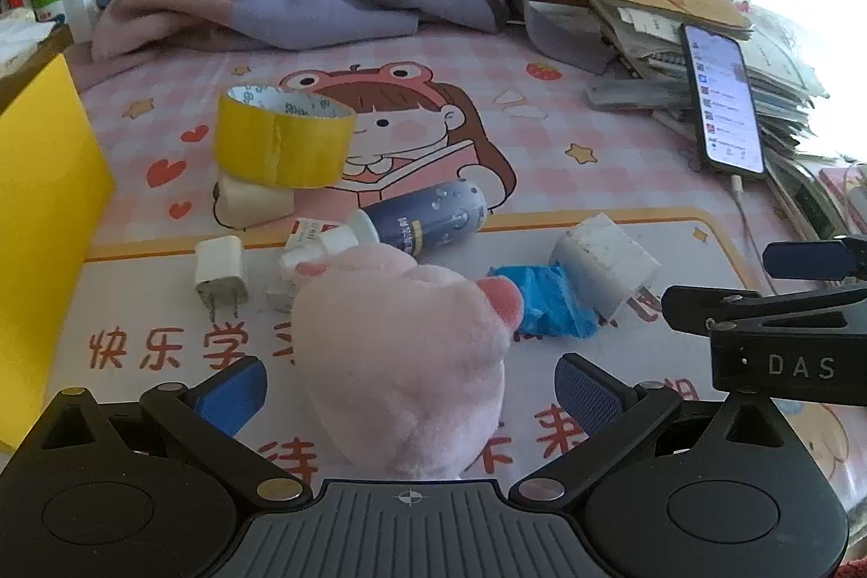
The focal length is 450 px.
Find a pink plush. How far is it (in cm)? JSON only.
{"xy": [402, 346], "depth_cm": 13.4}
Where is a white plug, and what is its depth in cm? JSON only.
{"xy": [219, 271], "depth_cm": 21.2}
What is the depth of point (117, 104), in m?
0.366
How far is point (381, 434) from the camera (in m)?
0.130
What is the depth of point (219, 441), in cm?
7.2
